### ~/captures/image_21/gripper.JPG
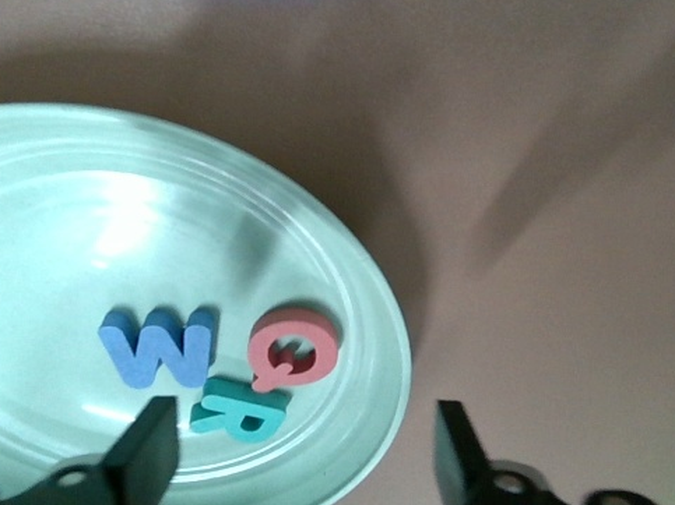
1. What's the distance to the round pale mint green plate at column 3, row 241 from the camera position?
175 mm
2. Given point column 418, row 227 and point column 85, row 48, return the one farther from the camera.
point column 418, row 227
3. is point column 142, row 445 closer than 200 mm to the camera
yes
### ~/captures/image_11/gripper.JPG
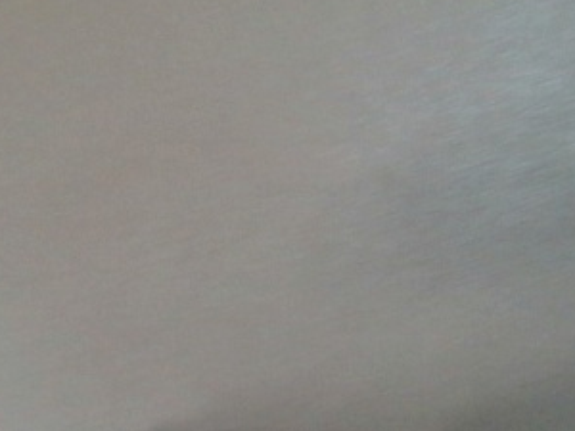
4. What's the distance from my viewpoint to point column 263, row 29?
194 mm
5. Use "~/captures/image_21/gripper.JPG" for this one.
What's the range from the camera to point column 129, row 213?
170 mm
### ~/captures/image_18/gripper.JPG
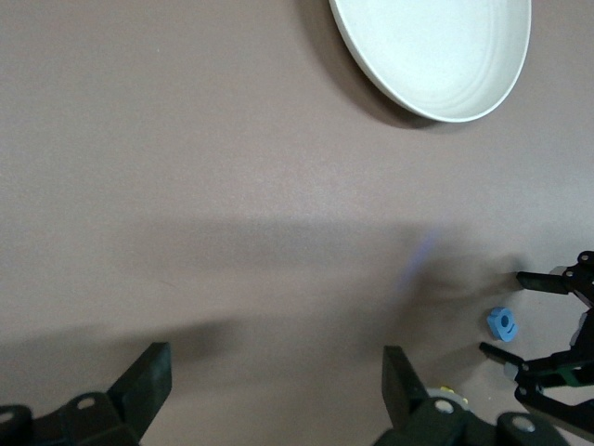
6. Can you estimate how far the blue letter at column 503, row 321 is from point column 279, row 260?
235 mm
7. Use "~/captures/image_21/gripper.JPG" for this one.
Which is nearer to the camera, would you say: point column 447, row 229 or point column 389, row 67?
point column 389, row 67
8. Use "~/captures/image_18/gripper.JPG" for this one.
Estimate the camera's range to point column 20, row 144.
171 mm
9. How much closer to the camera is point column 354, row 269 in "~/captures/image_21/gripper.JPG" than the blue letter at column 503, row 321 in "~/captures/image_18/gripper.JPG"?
162 mm
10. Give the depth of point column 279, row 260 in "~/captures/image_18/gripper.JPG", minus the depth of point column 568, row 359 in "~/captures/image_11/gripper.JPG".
51 mm
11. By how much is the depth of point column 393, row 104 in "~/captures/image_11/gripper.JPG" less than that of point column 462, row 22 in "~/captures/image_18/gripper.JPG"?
106 mm
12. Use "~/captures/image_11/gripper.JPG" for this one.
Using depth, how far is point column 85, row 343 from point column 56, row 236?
28 mm
